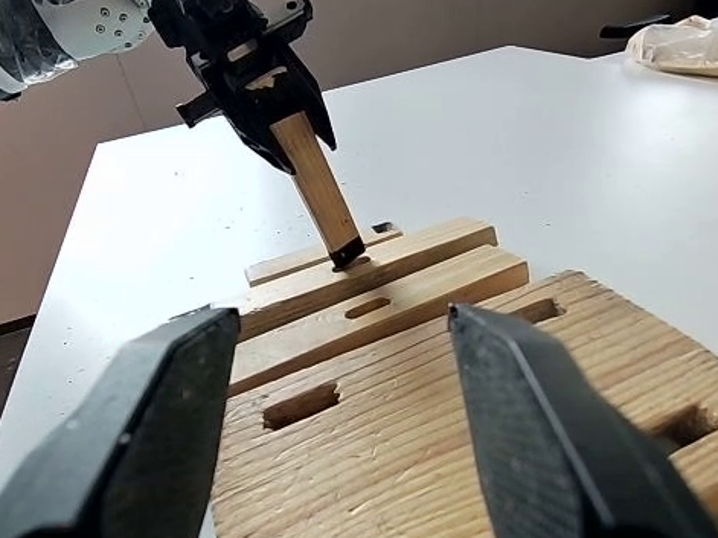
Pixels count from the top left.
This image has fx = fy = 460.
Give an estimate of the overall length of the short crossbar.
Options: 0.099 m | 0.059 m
0.099 m

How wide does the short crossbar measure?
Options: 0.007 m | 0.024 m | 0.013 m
0.024 m

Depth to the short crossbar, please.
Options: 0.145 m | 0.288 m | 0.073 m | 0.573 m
0.288 m

